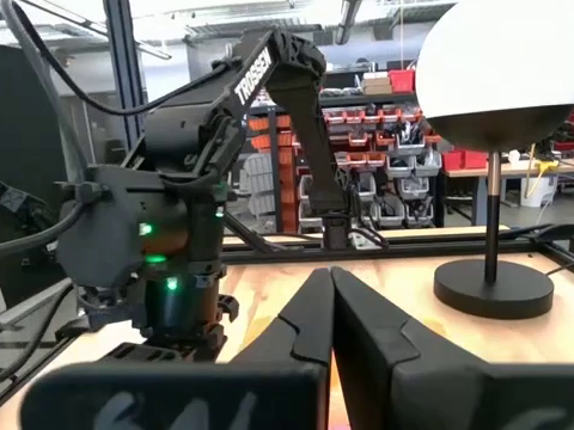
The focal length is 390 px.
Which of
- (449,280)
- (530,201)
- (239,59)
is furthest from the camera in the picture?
(530,201)

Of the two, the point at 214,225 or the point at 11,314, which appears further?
the point at 11,314

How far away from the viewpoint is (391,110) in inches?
95.51

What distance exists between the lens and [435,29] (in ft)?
1.567

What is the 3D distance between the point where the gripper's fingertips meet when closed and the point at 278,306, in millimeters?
482

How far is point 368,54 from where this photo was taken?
478.4 centimetres

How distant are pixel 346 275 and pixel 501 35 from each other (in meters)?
0.451

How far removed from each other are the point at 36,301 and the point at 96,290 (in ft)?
10.565

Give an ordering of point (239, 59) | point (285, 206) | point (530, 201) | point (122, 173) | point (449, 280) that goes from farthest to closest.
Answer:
1. point (530, 201)
2. point (285, 206)
3. point (449, 280)
4. point (239, 59)
5. point (122, 173)

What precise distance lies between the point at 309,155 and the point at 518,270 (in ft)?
1.185

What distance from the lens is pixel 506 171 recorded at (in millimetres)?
2332

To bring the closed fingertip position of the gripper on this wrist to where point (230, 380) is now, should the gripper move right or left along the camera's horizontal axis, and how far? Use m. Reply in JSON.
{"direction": "left", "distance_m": 0.017}

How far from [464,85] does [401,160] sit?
206.3cm

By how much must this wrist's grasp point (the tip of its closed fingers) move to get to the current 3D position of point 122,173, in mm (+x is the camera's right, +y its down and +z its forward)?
(-114, -45, 131)

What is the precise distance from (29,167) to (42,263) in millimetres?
2379

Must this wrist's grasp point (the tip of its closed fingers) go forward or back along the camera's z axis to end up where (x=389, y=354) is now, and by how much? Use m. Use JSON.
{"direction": "back", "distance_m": 0.049}

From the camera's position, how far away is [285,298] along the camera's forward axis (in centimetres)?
60.1

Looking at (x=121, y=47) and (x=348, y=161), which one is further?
(x=348, y=161)

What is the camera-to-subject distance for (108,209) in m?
0.236

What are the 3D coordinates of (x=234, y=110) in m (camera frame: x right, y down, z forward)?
(-0.047, -0.094, 0.347)

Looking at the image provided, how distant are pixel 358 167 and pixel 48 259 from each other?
1.939 m

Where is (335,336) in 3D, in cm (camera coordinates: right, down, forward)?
(1.1, 2.7, 8.6)

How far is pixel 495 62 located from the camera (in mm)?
426

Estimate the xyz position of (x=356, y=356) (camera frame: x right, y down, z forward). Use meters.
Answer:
(0.014, 0.028, 0.075)

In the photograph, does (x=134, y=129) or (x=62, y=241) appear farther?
(x=134, y=129)

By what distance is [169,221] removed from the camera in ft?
0.857

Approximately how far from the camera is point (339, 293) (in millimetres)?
87
